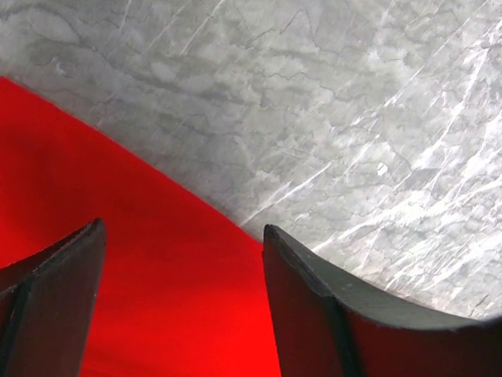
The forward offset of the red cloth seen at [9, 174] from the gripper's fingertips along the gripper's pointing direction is 0.01 m.
